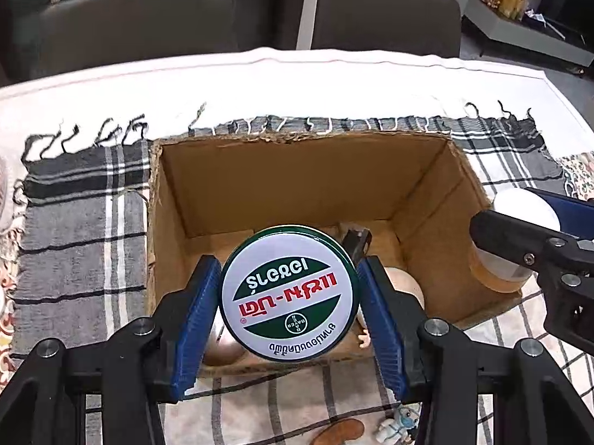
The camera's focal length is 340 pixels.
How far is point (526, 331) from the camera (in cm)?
30.5
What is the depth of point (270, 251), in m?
0.108
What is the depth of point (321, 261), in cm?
10.7
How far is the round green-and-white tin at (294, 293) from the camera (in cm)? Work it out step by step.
Actual span ≈ 4.6 cm
Edge pixels: (220, 293), (358, 293)
Span in pixels = 358 - 220 = 138 px
Distance = focal length · actual span / span in pixels = 340 · 4.6 / 138 = 11.3 cm
